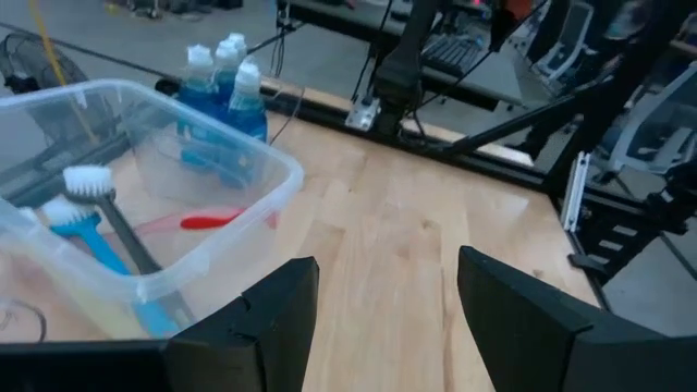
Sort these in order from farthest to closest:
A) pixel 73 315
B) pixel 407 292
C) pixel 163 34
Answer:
pixel 163 34, pixel 407 292, pixel 73 315

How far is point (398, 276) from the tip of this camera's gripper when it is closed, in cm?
34.9

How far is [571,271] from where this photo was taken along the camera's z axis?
532 mm

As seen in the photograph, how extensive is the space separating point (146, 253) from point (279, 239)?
0.16 metres

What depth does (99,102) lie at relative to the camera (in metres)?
0.36

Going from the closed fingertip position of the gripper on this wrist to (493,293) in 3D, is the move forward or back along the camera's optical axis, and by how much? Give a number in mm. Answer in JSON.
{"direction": "back", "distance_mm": 28}

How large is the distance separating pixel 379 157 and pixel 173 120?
0.39 meters

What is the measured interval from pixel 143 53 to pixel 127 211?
3108 mm

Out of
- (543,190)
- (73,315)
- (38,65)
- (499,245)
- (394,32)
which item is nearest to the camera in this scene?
(73,315)

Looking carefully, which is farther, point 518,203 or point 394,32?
point 394,32

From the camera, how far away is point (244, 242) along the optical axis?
0.30 m

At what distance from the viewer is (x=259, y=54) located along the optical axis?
131.88 inches

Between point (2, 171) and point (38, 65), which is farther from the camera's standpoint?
point (38, 65)

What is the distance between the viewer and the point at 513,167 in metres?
0.74

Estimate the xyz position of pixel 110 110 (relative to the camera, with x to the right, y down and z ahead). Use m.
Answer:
(-0.259, -0.096, 0.375)

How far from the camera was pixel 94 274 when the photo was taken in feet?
0.65

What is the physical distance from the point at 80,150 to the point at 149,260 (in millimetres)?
159

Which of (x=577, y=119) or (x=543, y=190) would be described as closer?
(x=577, y=119)

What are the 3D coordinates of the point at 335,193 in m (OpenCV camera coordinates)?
(-0.024, -0.010, 0.557)

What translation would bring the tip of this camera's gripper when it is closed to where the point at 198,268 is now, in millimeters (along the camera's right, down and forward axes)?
(-106, 24, 111)

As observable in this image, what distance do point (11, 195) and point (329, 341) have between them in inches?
13.99

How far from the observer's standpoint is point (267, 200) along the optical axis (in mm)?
276

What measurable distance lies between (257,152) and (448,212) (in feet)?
1.15

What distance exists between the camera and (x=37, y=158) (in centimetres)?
34.2

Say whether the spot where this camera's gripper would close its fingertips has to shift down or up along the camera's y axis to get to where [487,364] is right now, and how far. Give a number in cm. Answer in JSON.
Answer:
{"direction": "down", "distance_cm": 2.2}

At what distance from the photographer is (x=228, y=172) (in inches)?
15.07

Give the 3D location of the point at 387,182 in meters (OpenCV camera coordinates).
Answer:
(0.062, -0.030, 0.613)
